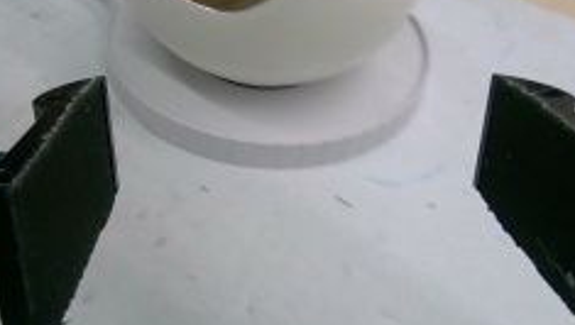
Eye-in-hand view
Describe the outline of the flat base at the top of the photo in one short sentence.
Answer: It is a round, flat disc.
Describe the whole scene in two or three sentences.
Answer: A glossy, rounded white vessel sits on a pale round disc at the top of the view, cut off by the edge of the photo. The surface beneath is whitish with small dark marks and smudges. Two black gripper jaws reach in from the left and right sides.
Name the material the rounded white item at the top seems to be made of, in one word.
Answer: Ceramic
What's the depth to the spot at (x=412, y=277) in cm? Round it.
Answer: 20 cm from the camera.
